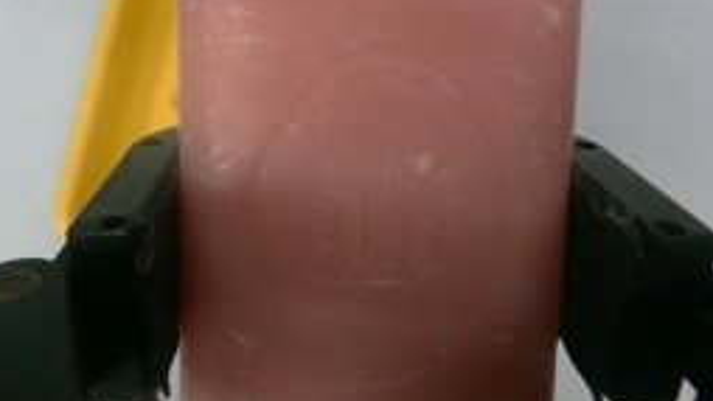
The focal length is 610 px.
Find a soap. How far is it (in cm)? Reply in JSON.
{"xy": [380, 26], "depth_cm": 6.5}
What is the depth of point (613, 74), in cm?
23.5
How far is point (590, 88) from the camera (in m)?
0.23
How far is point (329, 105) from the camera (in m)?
0.07
